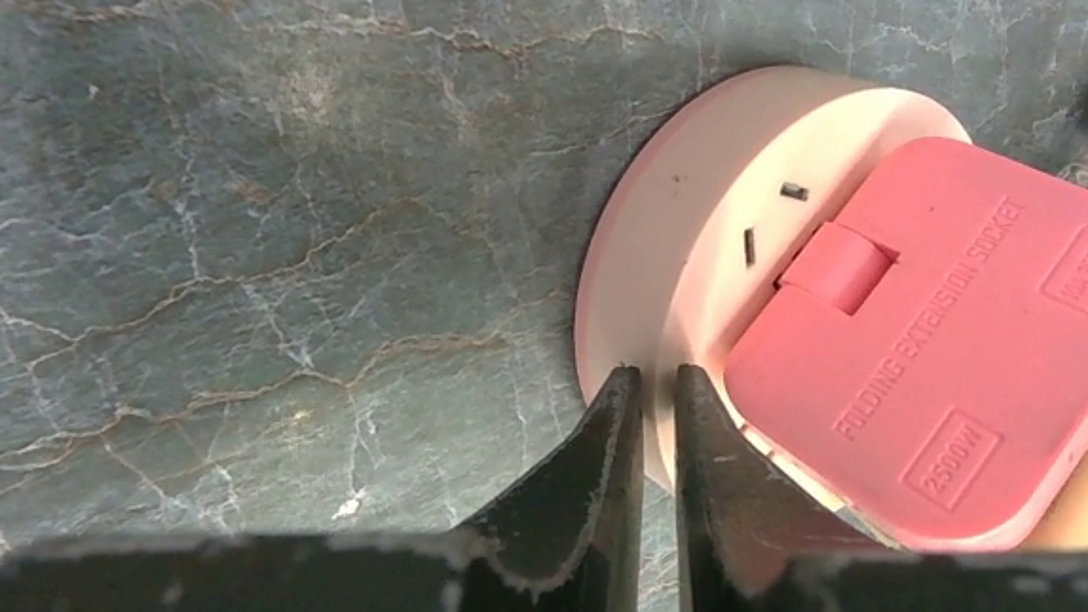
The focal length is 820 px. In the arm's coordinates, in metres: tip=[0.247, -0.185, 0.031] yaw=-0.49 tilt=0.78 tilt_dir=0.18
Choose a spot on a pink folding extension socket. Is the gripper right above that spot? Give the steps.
Pink folding extension socket: at (946, 346)
Going straight down, the gripper lands at: (574, 331)
Offset right in the picture: about 0.033 m
Offset up in the picture: about 0.013 m
Picture right, in the arm's axes = (cos(yaw), sin(yaw)) = (cos(-0.49), sin(-0.49)) = (0.882, -0.471)
Picture up, in the arm's axes = (-sin(yaw), cos(yaw)) = (0.471, 0.882)
Move = offset right * picture right + offset up * picture up = 0.033 * (0.882, -0.471) + 0.013 * (0.471, 0.882) = (0.035, -0.004) m
Goal = tip + move = (0.247, -0.185) + (0.035, -0.004) = (0.282, -0.189) m
Length of the move = sqrt(0.035^2 + (-0.004)^2) = 0.035 m
Lined up (within 0.02 m)? 0.035 >= 0.02, so no
